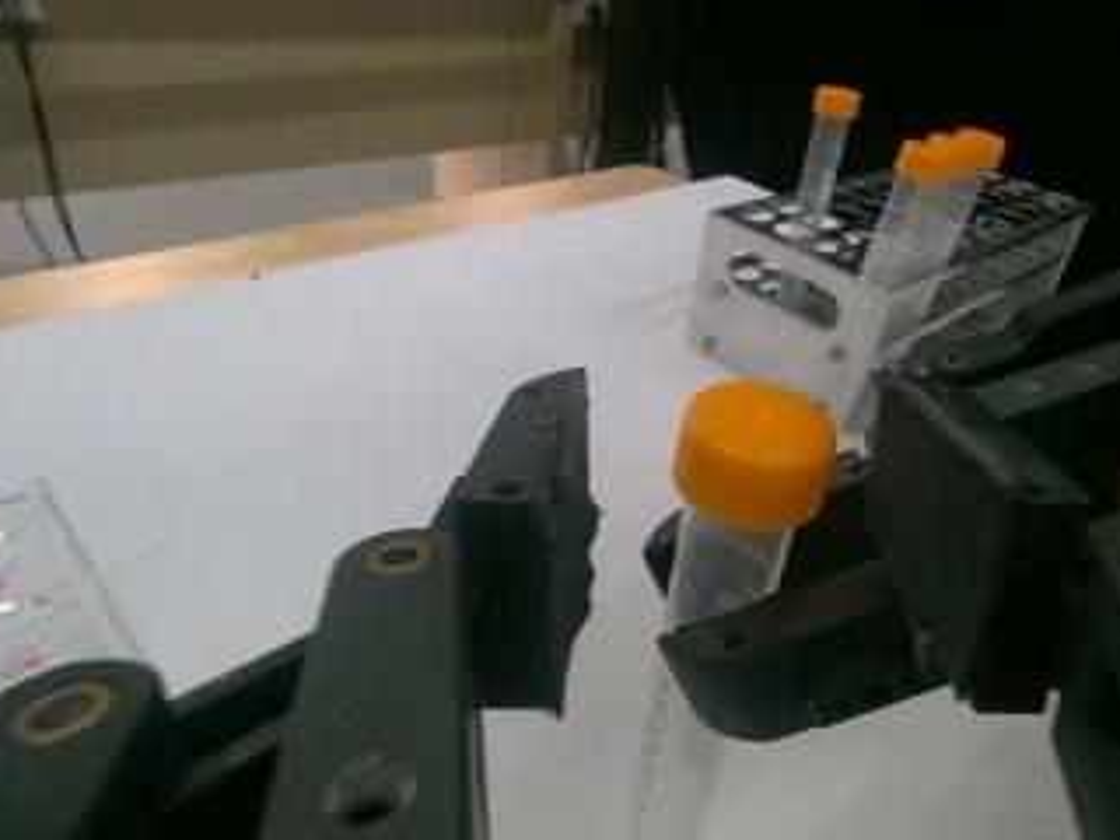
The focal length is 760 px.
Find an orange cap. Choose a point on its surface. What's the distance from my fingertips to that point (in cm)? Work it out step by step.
Where the fingertips would meet: pixel (718, 469), depth ≈ 11.4 cm
Orange cap: pixel (754, 453), depth ≈ 9.9 cm
Forward = object depth - fingertip depth = 9.9 - 11.4 = -1.5 cm
Right of the fingertips ≈ 0.3 cm
Down from the fingertips ≈ -0.3 cm
Distance = √(forward² + right² + down²) = √((-1.5)² + 0.3² + (-0.3)²) = 1.6 cm
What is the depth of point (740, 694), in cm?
11.0
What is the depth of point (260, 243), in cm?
48.5
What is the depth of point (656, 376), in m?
0.379
